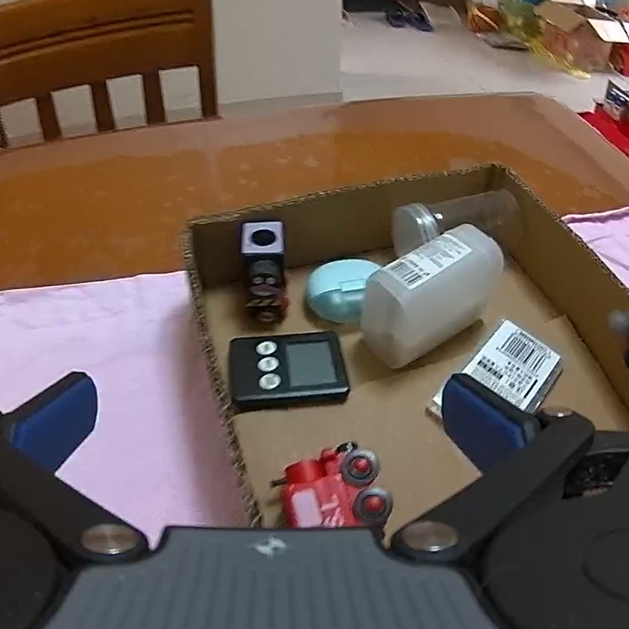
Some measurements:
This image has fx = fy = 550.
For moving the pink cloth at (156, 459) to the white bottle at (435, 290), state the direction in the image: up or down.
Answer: up
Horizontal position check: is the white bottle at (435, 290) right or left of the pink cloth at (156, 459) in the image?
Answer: right
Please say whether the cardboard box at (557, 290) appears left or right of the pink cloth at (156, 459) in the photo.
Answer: right
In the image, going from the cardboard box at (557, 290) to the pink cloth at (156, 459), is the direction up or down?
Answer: down
